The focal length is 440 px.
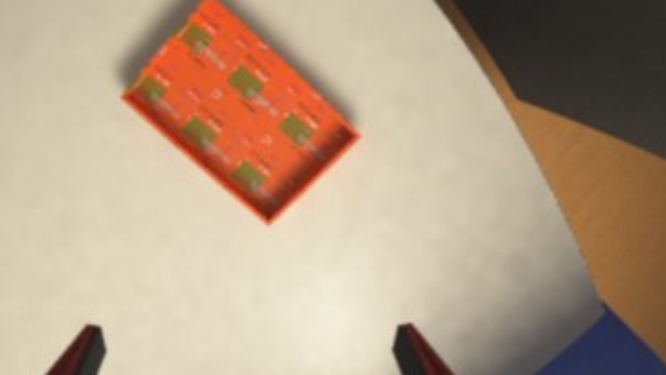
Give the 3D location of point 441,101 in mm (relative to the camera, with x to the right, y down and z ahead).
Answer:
(107, -81, 418)

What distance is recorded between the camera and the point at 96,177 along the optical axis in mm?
387

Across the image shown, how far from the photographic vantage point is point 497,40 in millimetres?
1046

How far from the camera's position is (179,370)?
1.607 feet

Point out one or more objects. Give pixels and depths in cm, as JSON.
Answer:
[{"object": "tray", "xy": [239, 112], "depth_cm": 38.5}]

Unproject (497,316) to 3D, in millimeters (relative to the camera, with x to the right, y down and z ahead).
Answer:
(217, 167, 536)

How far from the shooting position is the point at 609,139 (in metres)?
1.35

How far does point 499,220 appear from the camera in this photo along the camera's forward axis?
48.0cm

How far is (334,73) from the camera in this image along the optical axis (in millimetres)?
390

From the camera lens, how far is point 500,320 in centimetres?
54.0

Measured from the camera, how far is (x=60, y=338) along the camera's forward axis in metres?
0.45
